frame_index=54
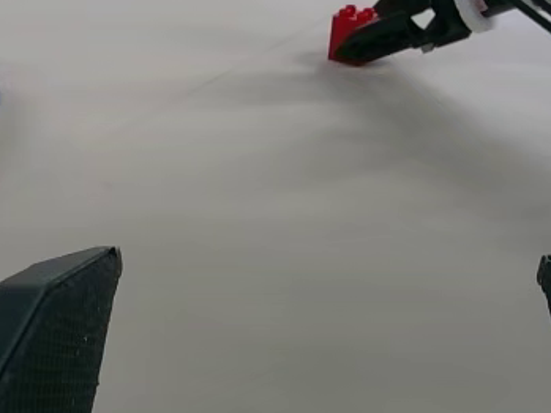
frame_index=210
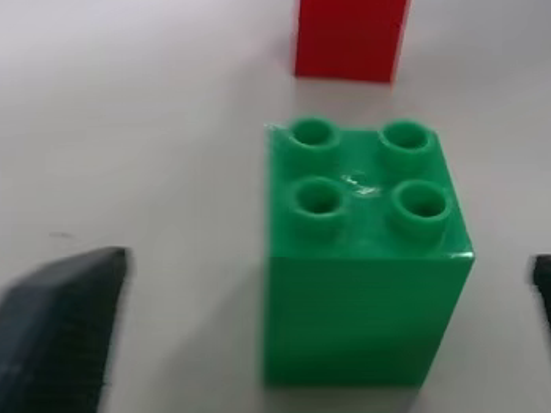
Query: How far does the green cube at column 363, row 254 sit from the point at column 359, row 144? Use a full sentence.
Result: The segment joining the point at column 359, row 144 and the green cube at column 363, row 254 has a length of 26 mm.
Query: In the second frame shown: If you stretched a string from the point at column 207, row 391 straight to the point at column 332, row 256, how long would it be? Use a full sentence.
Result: Measured in 3D, the distance from the point at column 207, row 391 to the point at column 332, row 256 is 40 mm.
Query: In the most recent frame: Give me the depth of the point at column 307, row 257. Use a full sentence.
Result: From the lens, the point at column 307, row 257 is about 97 mm away.
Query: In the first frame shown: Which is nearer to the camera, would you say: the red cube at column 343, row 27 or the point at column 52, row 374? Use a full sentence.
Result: Of the red cube at column 343, row 27 and the point at column 52, row 374, nearest the camera position is the point at column 52, row 374.
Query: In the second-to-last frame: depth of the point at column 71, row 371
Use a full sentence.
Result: The point at column 71, row 371 lies at roughly 78 mm from the camera.
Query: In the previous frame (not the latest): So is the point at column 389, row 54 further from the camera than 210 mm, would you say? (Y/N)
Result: Y
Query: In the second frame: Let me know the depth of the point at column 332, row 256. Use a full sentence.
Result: The range from the camera to the point at column 332, row 256 is 97 mm.
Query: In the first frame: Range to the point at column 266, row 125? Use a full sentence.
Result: From the lens, the point at column 266, row 125 is about 422 mm away.
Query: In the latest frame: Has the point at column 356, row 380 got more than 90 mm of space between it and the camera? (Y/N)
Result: Y
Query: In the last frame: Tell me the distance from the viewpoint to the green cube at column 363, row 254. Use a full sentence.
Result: The camera sees the green cube at column 363, row 254 at a depth of 97 mm.
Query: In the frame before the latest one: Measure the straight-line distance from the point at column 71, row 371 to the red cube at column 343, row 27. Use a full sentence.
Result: From the point at column 71, row 371 to the red cube at column 343, row 27 it is 471 mm.
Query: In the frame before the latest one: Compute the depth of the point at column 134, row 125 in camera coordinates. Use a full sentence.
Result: Seen from the camera, the point at column 134, row 125 lies at a depth of 415 mm.
